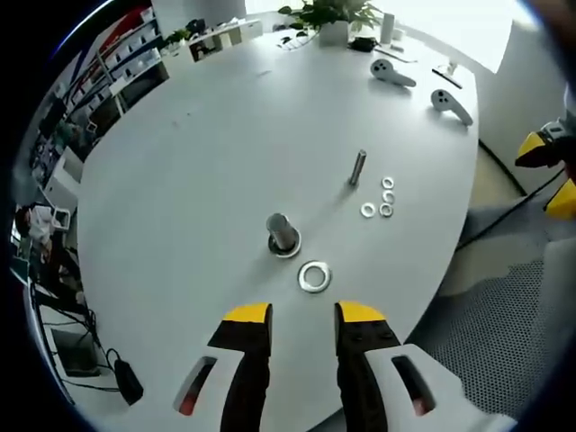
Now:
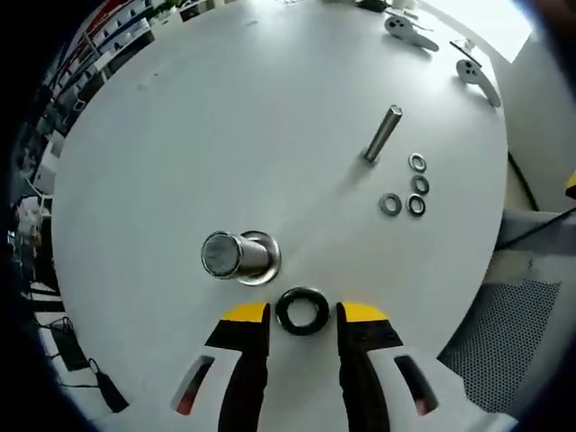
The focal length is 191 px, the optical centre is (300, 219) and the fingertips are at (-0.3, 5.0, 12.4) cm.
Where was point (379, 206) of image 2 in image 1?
[359, 213]
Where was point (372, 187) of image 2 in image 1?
[354, 202]
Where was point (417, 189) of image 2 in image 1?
[387, 201]
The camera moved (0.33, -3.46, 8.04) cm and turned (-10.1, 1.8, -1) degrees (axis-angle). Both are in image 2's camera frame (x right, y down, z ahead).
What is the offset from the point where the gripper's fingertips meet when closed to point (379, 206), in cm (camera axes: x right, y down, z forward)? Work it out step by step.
Same point in image 1: (359, 213)
Lens distortion: small
Corrected for the turn = (359, 213) rotated by (10.1, -1.8, 1) degrees = (354, 180)
Disparity in y = 180 - 206 = -26 px
Pixels from centre = 180 - 219 = -39 px
Depth = (focal length * move down - pixels from centre * move ahead) / disparity = (191 * (-3.46) - (-39) * 8.04) / (-26) = (-660.86 - (-313.56)) / (-26) = -347.3 / (-26) = 13.4 cm
Right of the camera ≈ 5.8 cm
Down from the camera ≈ -1.0 cm
Offset = (right, down, depth) - fingertips = (5.8, -1.0, 13.4) - (-0.3, 5.0, 12.4) = (6.1, -6.0, 1.0) cm
Between the fingers? no
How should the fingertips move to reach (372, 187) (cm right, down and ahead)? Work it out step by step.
Same point in image 1: (354, 202)
Lens distortion: too large to triangulate
Estimated depth ≈ 14.2 cm
Right of the camera ≈ 5.6 cm
Down from the camera ≈ -2.5 cm
Offset = (right, down, depth) - fingertips = (5.6, -2.5, 14.2) - (-0.3, 5.0, 12.4) = (5.9, -7.5, 1.8) cm
Between the fingers? no
